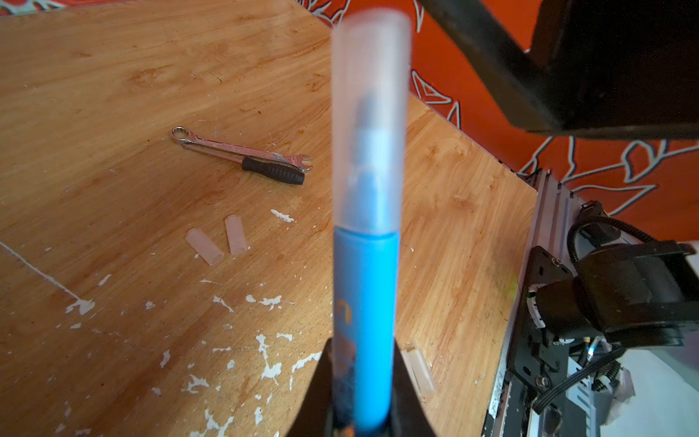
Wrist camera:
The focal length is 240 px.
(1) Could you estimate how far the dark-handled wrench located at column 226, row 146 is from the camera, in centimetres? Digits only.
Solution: 30.5
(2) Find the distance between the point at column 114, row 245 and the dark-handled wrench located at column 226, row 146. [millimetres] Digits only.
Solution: 145
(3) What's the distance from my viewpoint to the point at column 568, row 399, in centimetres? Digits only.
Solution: 28.5
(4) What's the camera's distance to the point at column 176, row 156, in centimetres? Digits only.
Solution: 28.3
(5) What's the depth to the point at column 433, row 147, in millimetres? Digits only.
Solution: 438
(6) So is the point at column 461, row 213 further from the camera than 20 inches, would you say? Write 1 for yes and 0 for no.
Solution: 0
